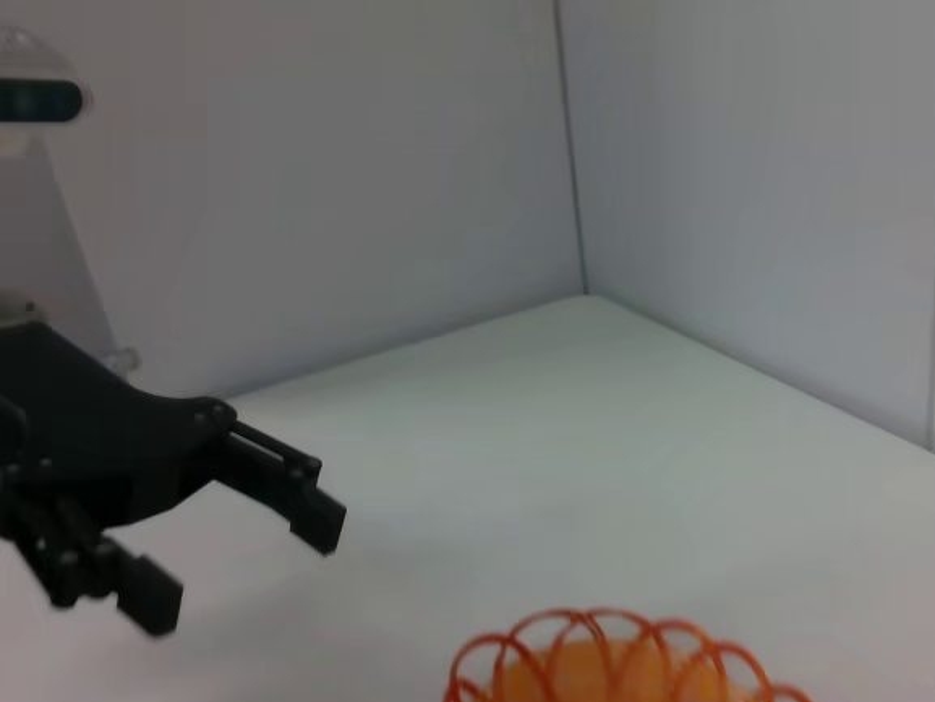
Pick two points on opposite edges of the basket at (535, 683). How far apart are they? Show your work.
True span ≈ 14.3 cm
Edge pixels: (444, 693), (804, 693)
Span in the image = 804 - 444 = 360 px
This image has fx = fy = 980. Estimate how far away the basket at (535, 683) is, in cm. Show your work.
Depth = focal length * true span / span in the image = 980 * 14.3 / 360 = 38.9 cm
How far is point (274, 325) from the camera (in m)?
0.791
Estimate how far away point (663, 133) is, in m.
0.727
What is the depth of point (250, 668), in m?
0.469
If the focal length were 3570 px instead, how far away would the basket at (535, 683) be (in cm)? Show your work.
Depth = focal length * true span / span in the image = 3570 * 14.3 / 360 = 141.8 cm
